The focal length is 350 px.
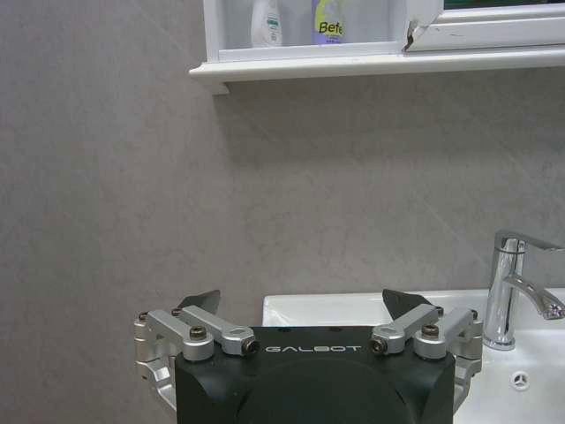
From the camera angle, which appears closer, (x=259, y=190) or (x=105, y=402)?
(x=259, y=190)

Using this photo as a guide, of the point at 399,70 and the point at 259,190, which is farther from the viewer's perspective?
the point at 259,190

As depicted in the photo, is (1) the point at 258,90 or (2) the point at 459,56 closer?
(2) the point at 459,56

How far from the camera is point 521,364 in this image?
1.726 feet

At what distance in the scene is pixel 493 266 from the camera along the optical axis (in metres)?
0.543

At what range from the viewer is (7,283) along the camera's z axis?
2.197 feet

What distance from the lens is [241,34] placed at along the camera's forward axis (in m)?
0.576

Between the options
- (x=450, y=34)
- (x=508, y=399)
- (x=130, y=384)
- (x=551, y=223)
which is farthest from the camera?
(x=130, y=384)

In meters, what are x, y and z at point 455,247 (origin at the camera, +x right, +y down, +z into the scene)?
(0.308, 0.056, 0.623)

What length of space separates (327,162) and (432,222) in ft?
0.703

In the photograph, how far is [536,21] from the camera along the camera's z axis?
0.448 m

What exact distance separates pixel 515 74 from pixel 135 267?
28.60 inches

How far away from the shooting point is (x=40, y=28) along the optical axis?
1.938 feet

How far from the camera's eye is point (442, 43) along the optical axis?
45.9 centimetres

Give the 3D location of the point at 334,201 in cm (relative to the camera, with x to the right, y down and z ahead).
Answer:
(8.9, -2.7, 61.6)

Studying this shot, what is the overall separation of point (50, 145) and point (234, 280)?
414 millimetres

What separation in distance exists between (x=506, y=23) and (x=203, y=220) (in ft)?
1.775

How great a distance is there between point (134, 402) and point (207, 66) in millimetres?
663

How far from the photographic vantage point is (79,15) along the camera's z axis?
58.4 cm

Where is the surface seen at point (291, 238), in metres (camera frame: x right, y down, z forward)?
(0.014, 0.038, 0.631)

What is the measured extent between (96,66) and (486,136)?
2.241 ft

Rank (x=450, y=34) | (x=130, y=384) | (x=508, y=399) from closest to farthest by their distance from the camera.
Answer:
(x=450, y=34) → (x=508, y=399) → (x=130, y=384)

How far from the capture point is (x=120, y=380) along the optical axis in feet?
2.289
